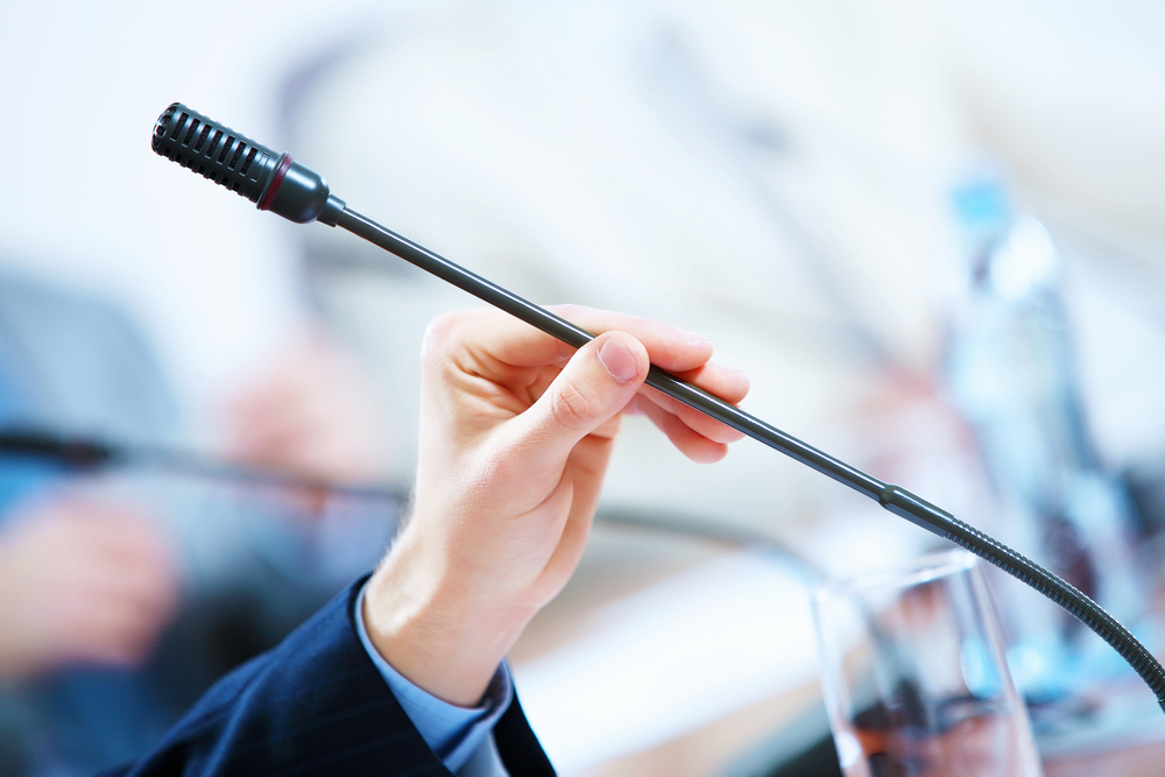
(1) Which of the black mic capsule at (245, 166) and the surface at (474, 383) is at the front, depth-wise?
Solution: black mic capsule at (245, 166)
(2) How far away from the viewer does the microphone stem at (583, 339) sit? Use centimetres. Leave out the unit.
Solution: 38.9
(3) Any idea how far the microphone stem at (583, 339) is from the black mic capsule at (245, 166)? Use centimetres. Leave out the unit.
Solution: 13.9
(4) Kindly provide the distance between the surface at (474, 383) and the surface at (475, 403). Use centimetres. Leave out the unit.
Solution: 1.0
